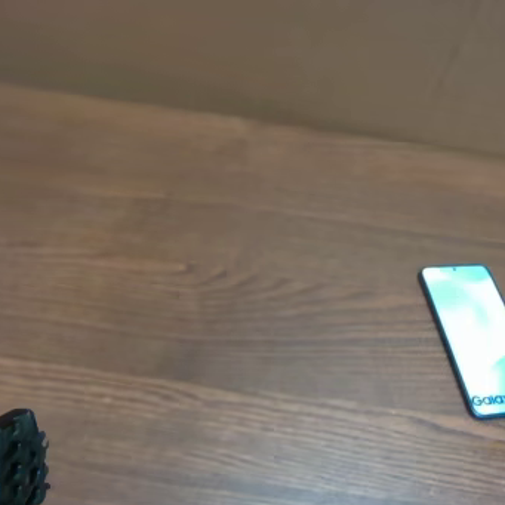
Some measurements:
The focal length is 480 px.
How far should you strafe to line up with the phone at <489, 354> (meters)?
right by 0.194 m
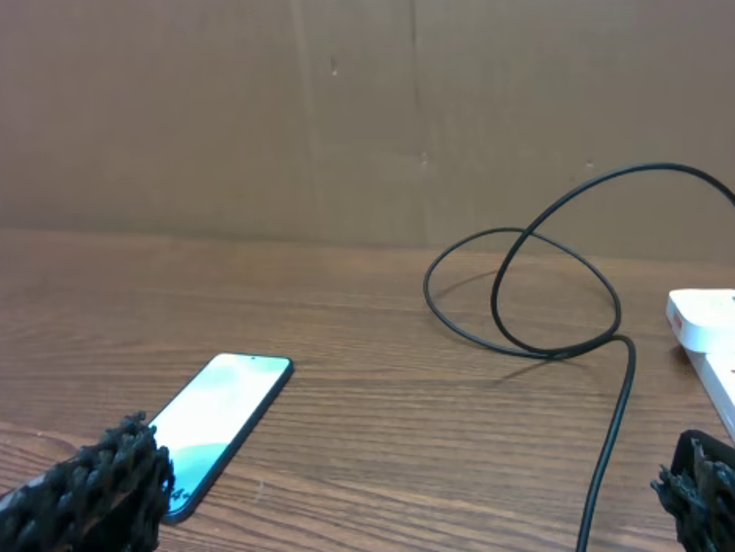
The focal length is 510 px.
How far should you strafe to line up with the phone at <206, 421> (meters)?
left by 0.161 m
